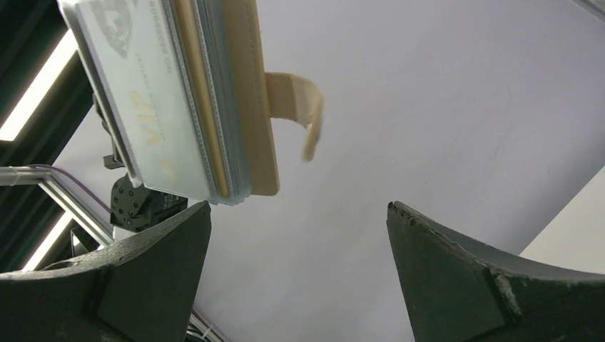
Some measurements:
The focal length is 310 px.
camera-to-surface at (x=23, y=246) minus camera-to-surface at (x=65, y=189)? Tell me briefly.
Answer:
It's 1.904 m farther away.
Which one is farther, camera-wise: the surface at (x=33, y=65) or the surface at (x=386, y=240)? Tell me briefly.
Answer:
Farther: the surface at (x=33, y=65)
i need the depth for the surface at (x=422, y=210)
Tell me briefly.
Answer:
Roughly 0.627 m from the viewpoint.
Work out how far the surface at (x=207, y=73) is from the camera's viewpoint. Tell me briefly.
Answer:
Depth: 0.134 m.
What distance separates the surface at (x=62, y=230) from the camera? Tell me briefly.
Answer:
Looks like 2.905 m.
